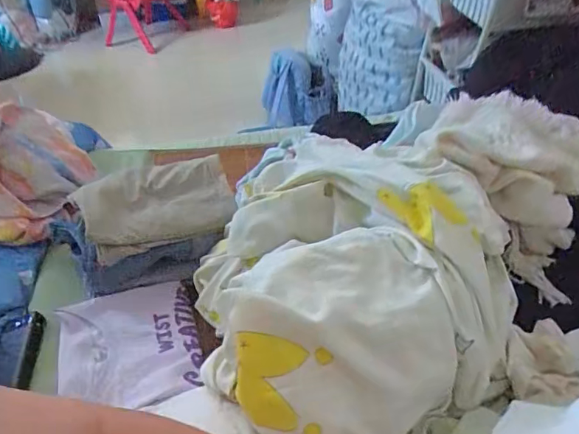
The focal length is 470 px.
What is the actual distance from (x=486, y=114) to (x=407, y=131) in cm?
14.0

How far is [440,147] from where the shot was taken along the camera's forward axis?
68.4cm

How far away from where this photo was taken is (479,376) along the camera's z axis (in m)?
0.500

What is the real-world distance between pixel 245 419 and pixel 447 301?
226 mm

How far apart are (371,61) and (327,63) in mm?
742

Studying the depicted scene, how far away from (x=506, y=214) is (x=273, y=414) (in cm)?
45.6

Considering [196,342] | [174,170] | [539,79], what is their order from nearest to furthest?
[196,342]
[174,170]
[539,79]

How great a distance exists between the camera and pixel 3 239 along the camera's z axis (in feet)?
2.841

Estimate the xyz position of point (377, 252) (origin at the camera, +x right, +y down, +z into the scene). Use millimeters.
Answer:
(91, 38, 509)

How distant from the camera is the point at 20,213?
2.934ft

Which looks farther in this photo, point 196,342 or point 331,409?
point 196,342

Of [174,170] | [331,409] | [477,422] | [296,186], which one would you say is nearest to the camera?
[331,409]

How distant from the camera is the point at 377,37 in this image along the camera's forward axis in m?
1.642

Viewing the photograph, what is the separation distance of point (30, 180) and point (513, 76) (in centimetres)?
122.4

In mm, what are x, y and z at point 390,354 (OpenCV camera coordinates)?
(95, 131, 458)

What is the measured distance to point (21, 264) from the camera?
83.8 cm

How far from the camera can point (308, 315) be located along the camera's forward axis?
0.442 meters

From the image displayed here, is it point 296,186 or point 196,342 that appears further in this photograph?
point 196,342

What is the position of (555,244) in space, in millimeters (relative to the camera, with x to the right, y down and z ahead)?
(374, 40, 711)

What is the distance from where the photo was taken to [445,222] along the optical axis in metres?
0.532

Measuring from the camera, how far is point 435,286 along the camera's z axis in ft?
1.582

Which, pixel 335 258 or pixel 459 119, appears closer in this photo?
pixel 335 258

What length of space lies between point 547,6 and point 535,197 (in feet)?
2.588
